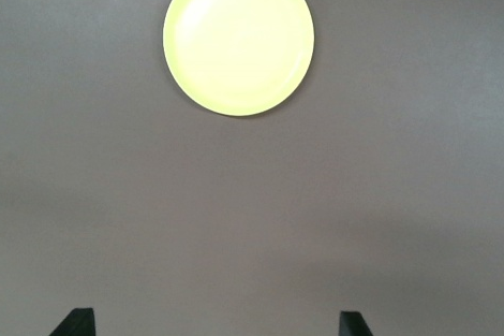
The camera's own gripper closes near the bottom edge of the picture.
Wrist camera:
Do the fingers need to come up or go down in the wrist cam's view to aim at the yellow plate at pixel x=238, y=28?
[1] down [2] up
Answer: 2
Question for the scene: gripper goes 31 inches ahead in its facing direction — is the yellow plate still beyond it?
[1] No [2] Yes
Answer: 1
